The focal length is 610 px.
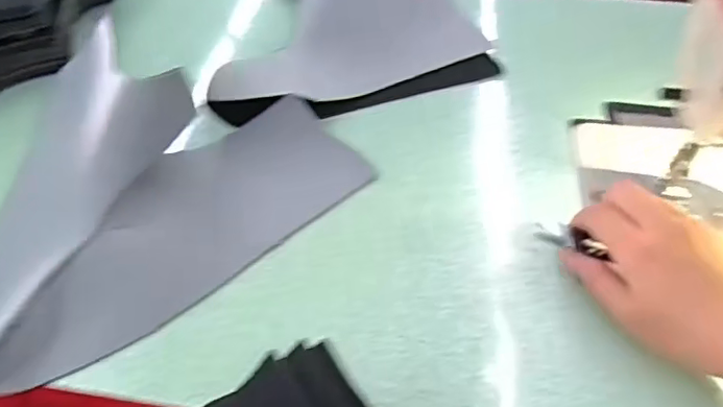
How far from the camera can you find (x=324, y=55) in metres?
0.550

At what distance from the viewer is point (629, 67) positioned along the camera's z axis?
560mm

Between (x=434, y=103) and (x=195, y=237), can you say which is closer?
(x=195, y=237)

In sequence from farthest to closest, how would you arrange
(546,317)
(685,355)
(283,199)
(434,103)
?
(434,103) > (283,199) > (546,317) > (685,355)

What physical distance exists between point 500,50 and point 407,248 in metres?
0.258

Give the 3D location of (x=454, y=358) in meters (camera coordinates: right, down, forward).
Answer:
(0.053, 0.089, 0.356)

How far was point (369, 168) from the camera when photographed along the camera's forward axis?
466 mm

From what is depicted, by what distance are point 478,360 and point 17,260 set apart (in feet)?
0.951

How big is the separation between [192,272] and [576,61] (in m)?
0.392

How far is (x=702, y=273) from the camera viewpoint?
0.328 metres

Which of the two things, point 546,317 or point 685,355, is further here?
point 546,317

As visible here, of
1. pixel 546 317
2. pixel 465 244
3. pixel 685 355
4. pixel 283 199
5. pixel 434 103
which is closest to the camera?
pixel 685 355

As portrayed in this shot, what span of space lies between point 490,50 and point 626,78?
0.405ft

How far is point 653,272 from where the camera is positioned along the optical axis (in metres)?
0.334

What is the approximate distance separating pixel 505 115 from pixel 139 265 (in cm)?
32.1

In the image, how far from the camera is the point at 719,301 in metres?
0.320

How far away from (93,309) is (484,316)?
0.777ft

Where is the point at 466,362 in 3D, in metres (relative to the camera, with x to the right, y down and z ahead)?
(0.060, 0.091, 0.354)

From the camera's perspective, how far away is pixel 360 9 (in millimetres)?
590

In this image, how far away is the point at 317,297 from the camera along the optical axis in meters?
0.382

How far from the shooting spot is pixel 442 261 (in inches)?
15.91

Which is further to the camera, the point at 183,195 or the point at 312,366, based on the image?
the point at 183,195

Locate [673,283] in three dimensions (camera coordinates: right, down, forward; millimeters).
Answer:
(165, 42, 330)
